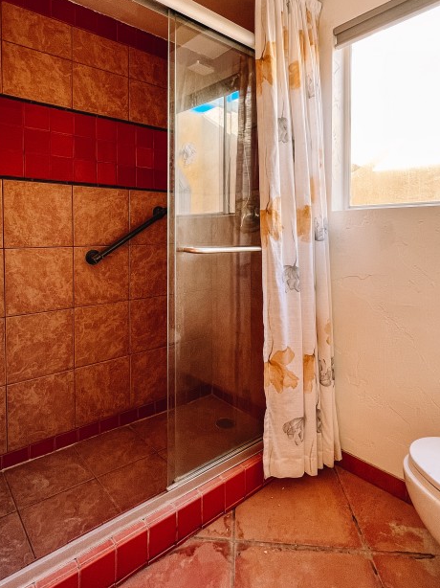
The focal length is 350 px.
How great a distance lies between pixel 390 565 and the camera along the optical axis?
1286mm

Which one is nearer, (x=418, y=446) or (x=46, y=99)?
(x=418, y=446)

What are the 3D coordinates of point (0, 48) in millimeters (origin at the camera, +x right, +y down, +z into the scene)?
(-962, -1077, 1358)

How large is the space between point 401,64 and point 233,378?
1.46 meters

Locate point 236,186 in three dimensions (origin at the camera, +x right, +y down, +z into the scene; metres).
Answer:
(0.07, -0.47, 1.45)

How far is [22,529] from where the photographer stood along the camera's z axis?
4.45ft

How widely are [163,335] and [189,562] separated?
1118mm

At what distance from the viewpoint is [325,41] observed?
143cm

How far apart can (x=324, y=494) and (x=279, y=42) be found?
180 centimetres

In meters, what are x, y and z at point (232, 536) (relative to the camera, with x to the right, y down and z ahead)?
(0.04, 0.81, 1.37)

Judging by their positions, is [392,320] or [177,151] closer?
[177,151]

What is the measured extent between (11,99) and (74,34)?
468 mm

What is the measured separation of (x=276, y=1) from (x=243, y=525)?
6.49 ft

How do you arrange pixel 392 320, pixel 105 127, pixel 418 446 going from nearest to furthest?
pixel 418 446 → pixel 392 320 → pixel 105 127

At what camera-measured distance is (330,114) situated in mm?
1481

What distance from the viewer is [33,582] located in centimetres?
103

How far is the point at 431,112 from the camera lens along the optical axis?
1275 millimetres

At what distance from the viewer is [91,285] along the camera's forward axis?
6.03 feet

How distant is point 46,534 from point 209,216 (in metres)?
1.26

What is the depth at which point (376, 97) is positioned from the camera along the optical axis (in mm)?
1406

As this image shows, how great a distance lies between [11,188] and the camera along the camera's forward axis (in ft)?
4.90

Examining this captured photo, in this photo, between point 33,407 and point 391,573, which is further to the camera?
point 33,407

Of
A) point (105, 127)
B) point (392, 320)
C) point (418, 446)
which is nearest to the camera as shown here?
point (418, 446)
